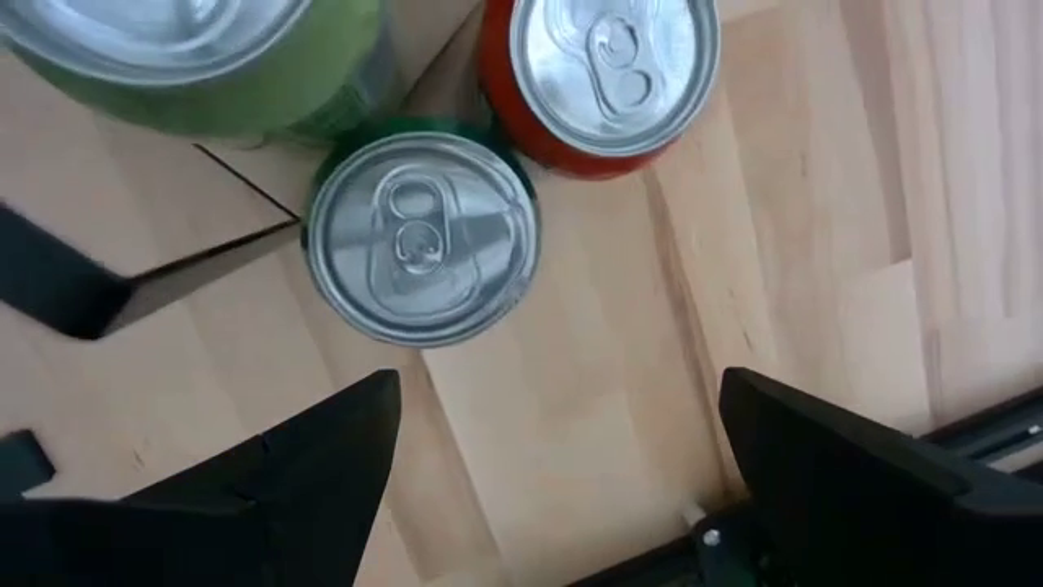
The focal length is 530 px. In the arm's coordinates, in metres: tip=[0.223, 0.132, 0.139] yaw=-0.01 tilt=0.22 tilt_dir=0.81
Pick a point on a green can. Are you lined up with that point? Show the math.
Green can: pixel (201, 67)
Going straight down, the gripper lands at: (494, 273)
Gap right in the image ≈ -0.060 m
Gap up in the image ≈ 0.057 m
Image right, in the arm's axes = (cos(yaw), sin(yaw)) = (cos(-0.01), sin(-0.01)) = (1.000, -0.010)
Image up, in the arm's axes = (-sin(yaw), cos(yaw)) = (0.010, 1.000)
Move = gap right × image right + gap up × image up = -0.060 × (1.000, -0.010) + 0.057 × (0.010, 1.000) = (-0.059, 0.058) m
New position = tip + move = (0.223, 0.132) + (-0.059, 0.058) = (0.164, 0.190) m
Distance to move = √((-0.059)² + 0.058²) = 0.083 m
Lined up (within 0.02 m)? 0.083 ≥ 0.02, so no
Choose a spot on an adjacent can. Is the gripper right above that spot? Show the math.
Adjacent can: pixel (598, 66)
Going straight down, the gripper lands at: (494, 273)
Gap right in the image ≈ 0.013 m
Gap up in the image ≈ 0.069 m
Image right, in the arm's axes = (cos(yaw), sin(yaw)) = (cos(-0.01), sin(-0.01)) = (1.000, -0.010)
Image up, in the arm's axes = (-sin(yaw), cos(yaw)) = (0.010, 1.000)
Move = gap right × image right + gap up × image up = 0.013 × (1.000, -0.010) + 0.069 × (0.010, 1.000) = (0.014, 0.069) m
New position = tip + move = (0.223, 0.132) + (0.014, 0.069) = (0.237, 0.201) m
Distance to move = √(0.014² + 0.069²) = 0.070 m
Lined up (within 0.02 m)? 0.070 ≥ 0.02, so no
